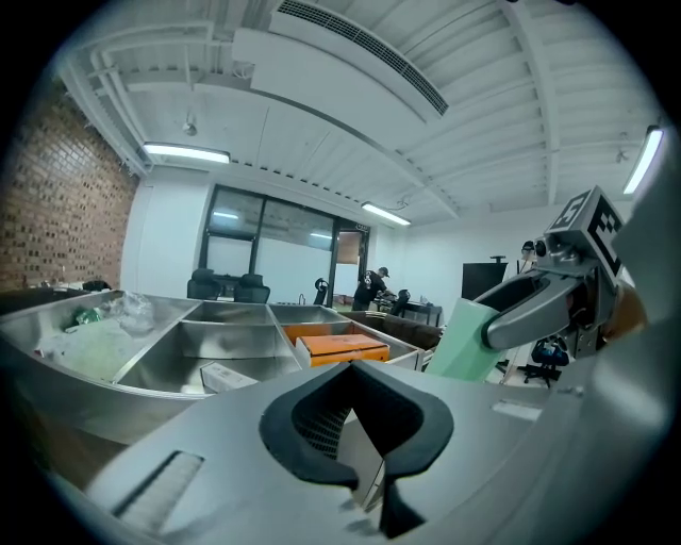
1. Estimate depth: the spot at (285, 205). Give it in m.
~2.97m.
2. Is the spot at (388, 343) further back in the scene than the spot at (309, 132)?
No.
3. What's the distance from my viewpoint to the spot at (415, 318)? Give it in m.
~3.25m.
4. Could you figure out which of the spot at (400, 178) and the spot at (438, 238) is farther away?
The spot at (438, 238).
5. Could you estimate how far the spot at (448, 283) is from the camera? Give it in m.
~2.93m.
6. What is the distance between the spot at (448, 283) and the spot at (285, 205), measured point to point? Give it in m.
~3.65m.
